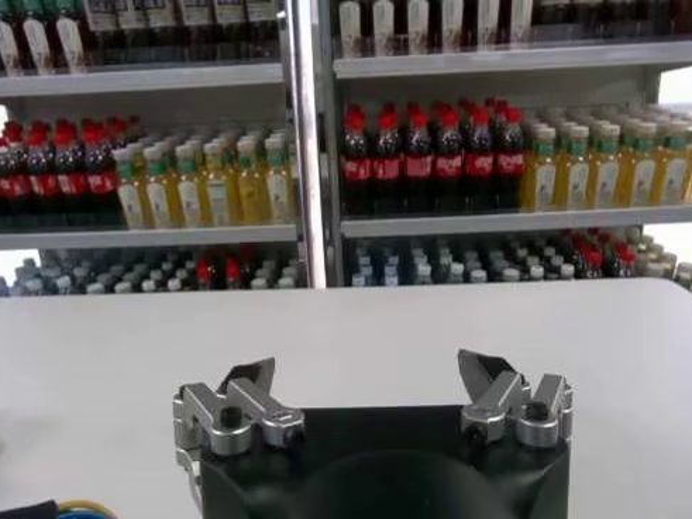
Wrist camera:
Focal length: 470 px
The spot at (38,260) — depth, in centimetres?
It's roughly 139.4 centimetres from the lens.
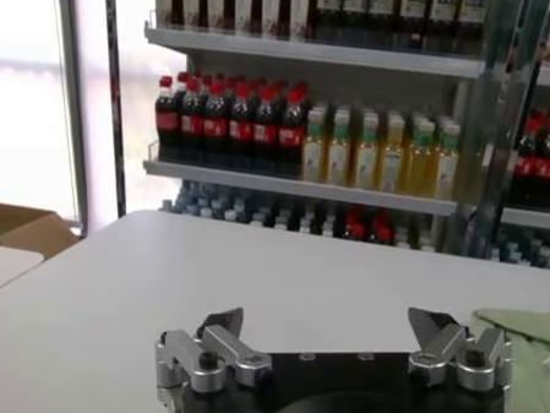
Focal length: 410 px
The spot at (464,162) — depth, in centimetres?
It's roughly 102.7 centimetres from the lens.
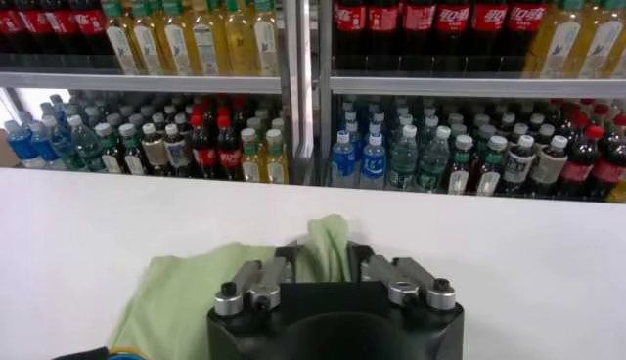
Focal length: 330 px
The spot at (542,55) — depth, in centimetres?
It's roughly 67.8 centimetres from the lens.
